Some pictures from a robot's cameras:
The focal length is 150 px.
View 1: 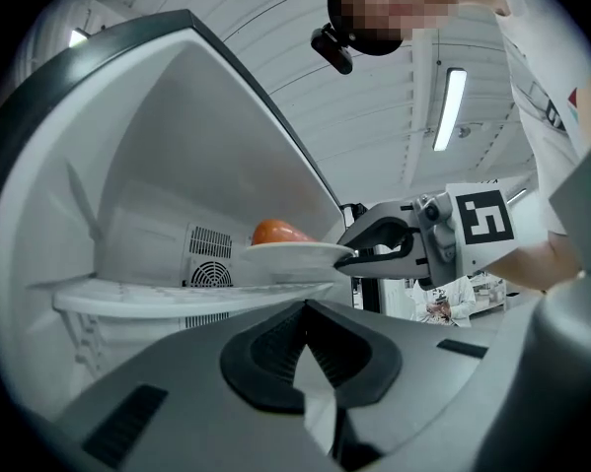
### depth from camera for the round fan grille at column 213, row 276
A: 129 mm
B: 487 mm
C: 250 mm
C

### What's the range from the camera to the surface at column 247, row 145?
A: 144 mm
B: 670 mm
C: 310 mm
A

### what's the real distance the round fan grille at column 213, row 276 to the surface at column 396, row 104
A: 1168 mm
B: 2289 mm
B

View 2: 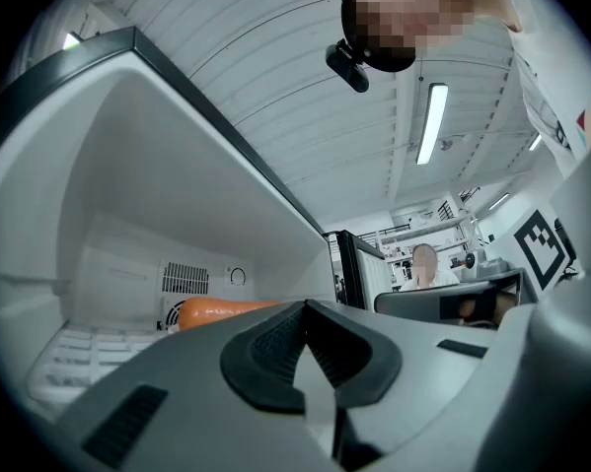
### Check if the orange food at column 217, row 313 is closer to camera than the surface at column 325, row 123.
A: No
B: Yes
B

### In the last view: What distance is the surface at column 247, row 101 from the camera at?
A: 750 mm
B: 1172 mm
B

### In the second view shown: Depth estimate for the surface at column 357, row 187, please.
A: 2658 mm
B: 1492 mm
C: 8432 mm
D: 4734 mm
A

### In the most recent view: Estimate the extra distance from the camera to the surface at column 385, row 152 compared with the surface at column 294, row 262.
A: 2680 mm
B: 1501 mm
B

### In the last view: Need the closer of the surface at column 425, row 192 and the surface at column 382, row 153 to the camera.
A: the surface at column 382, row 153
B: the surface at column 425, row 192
A

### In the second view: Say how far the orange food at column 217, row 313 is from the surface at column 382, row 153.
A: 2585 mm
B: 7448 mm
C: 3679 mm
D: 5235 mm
A

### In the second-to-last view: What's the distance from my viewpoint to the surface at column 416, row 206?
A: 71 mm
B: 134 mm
B

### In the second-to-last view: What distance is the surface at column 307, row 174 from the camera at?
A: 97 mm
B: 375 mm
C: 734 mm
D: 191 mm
D

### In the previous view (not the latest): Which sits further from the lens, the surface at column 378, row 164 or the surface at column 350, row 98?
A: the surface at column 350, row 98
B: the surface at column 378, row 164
B

